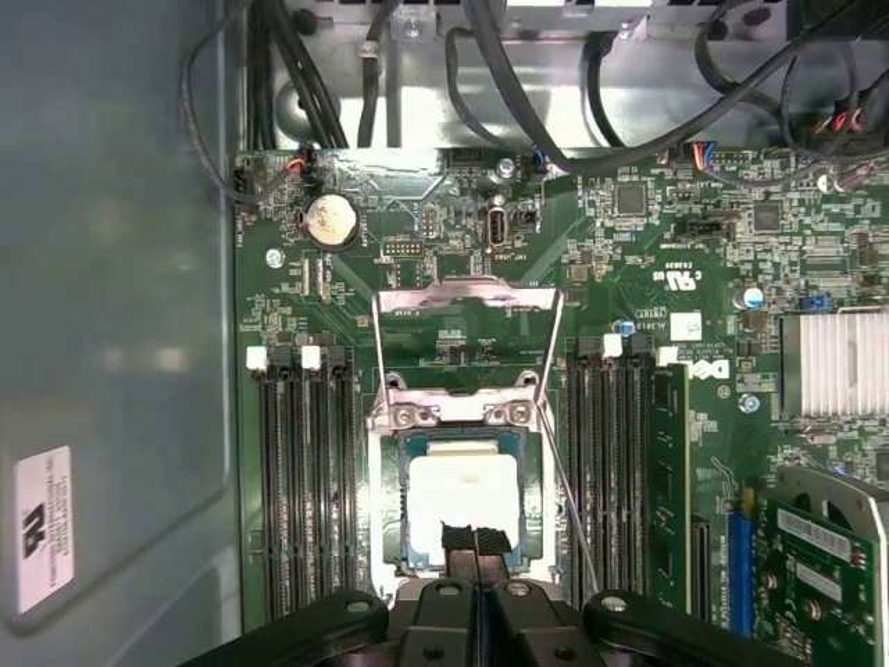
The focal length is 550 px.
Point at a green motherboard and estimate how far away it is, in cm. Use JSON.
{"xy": [671, 285], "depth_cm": 23.0}
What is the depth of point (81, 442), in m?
0.127
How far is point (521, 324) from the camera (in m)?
0.228
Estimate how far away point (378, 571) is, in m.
0.225
